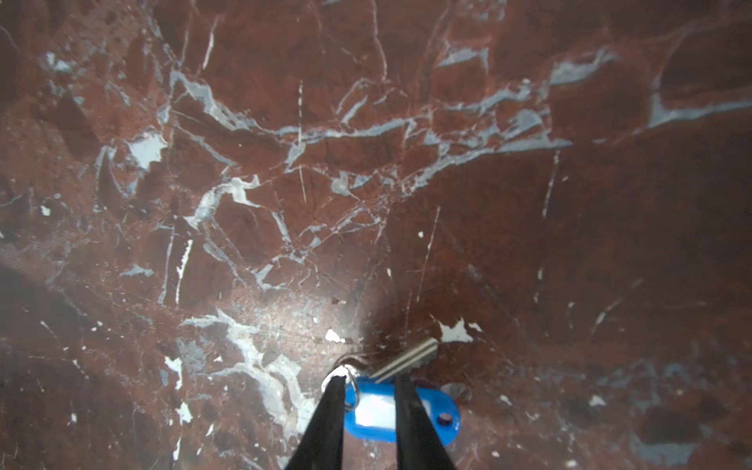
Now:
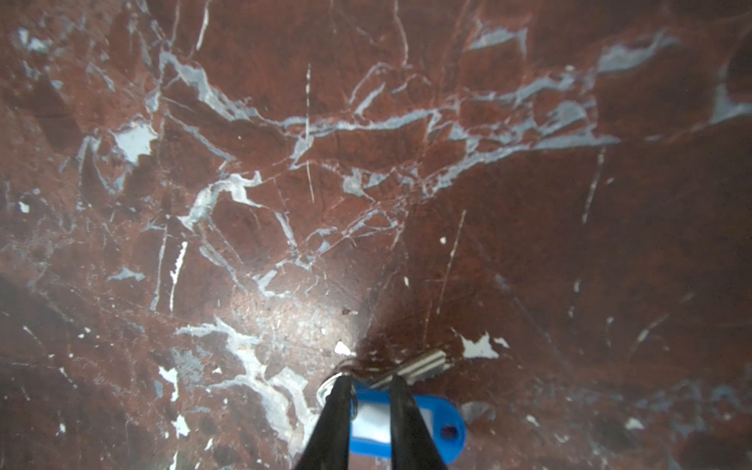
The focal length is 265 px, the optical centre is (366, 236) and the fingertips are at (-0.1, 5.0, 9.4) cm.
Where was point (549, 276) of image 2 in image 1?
[515, 265]
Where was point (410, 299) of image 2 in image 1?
[393, 288]
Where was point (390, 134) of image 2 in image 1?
[372, 140]
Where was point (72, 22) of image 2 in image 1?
[94, 46]
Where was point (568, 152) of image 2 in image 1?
[528, 154]
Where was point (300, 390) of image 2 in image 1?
[294, 376]
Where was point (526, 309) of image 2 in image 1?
[496, 295]
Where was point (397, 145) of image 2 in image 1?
[378, 150]
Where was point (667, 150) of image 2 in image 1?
[613, 151]
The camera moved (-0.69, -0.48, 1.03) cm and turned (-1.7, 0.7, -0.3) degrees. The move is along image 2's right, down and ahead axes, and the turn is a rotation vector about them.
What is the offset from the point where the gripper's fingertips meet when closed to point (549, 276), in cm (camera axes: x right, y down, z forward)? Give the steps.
Match in image 1: (515, 265)
Lens distortion: small
Without the rotation = (515, 265) rotated by (1.7, -0.7, 0.3) degrees = (510, 258)
Parallax in x = 510 − 549 = -39 px
Pixels from centre = 510 − 366 = 144 px
Depth = (focal length × move right − pixels from centre × move ahead) / parallax = (265 × (-0.69) − 144 × 1.03) / (-39) = (-182.85 − 148.32) / (-39) = -331.17 / (-39) = 8.5 cm
Right of the camera = (x − centre x) × depth / focal length = (549 − 366) × 8.5 / 265 = 5.9 cm
Down from the camera = (y − centre y) × depth / focal length = (276 − 236) × 8.5 / 265 = 1.3 cm
Offset = (right, down, depth) − fingertips = (5.9, 1.3, 8.5) − (-0.1, 5.0, 9.4) = (6.0, -3.7, -0.9) cm
Between the fingers? no
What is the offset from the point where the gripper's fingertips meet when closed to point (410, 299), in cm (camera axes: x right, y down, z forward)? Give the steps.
Match in image 1: (393, 288)
Lens distortion: small
Without the rotation = (393, 288) rotated by (1.7, -0.7, 0.3) degrees = (389, 280)
Parallax in x = 389 − 410 = -21 px
Pixels from centre = 389 − 366 = 23 px
Depth = (focal length × move right − pixels from centre × move ahead) / parallax = (265 × (-0.69) − 23 × 1.03) / (-21) = (-182.85 − 23.69) / (-21) = -206.54 / (-21) = 9.8 cm
Right of the camera = (x − centre x) × depth / focal length = (410 − 366) × 9.8 / 265 = 1.6 cm
Down from the camera = (y − centre y) × depth / focal length = (299 − 236) × 9.8 / 265 = 2.3 cm
Offset = (right, down, depth) − fingertips = (1.6, 2.3, 9.8) − (-0.1, 5.0, 9.4) = (1.7, -2.7, 0.4) cm
Between the fingers? no
